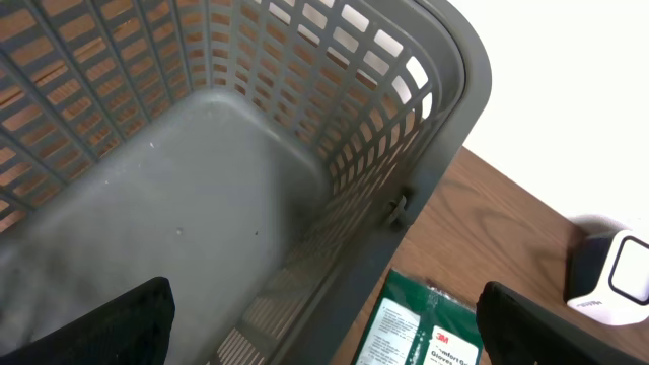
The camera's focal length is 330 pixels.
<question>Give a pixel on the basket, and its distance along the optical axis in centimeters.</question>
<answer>(446, 71), 24 cm</answer>
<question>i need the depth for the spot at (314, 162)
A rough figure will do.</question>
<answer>Approximately 46 cm.</answer>
